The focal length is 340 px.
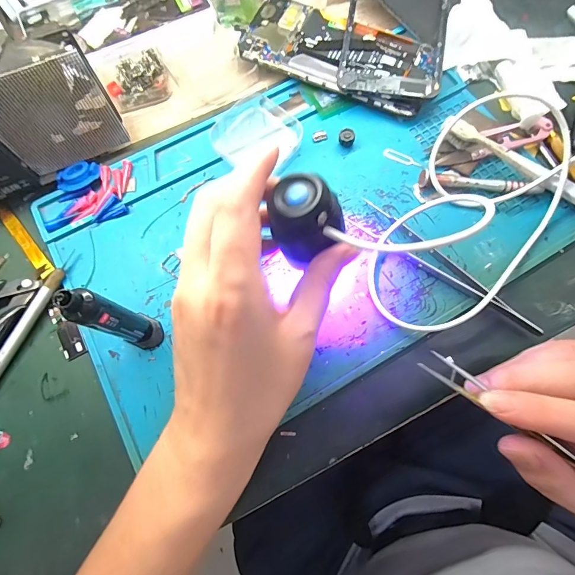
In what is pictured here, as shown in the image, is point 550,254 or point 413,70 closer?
point 550,254

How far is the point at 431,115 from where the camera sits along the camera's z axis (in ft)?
0.987

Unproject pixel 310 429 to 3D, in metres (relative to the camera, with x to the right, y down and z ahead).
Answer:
(0.016, 0.095, 0.229)

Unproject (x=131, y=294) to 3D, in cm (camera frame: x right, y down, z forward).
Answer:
(-11.7, 0.6, 25.7)

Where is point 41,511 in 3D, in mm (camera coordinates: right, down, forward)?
(-158, 144, 220)

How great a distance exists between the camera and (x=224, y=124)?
0.295 metres

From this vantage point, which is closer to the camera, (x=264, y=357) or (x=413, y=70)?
(x=264, y=357)

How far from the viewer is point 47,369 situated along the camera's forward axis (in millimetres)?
246

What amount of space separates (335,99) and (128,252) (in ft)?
0.716

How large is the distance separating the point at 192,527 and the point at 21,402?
167 millimetres

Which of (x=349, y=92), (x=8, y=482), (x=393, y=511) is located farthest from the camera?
(x=393, y=511)

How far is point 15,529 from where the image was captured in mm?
217

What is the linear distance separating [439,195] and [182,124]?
231 millimetres

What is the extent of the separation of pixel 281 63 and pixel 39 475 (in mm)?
365

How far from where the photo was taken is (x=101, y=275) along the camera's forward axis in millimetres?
262

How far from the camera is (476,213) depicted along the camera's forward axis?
0.271 m

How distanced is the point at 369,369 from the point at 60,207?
10.73 inches

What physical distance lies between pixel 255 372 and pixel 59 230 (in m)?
0.218

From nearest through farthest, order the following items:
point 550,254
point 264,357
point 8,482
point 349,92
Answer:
point 264,357
point 8,482
point 550,254
point 349,92

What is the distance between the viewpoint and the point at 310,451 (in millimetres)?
227

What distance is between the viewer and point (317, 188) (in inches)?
6.80

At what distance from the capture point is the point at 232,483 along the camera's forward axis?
0.557ft

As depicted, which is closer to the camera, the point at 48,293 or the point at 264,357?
the point at 264,357
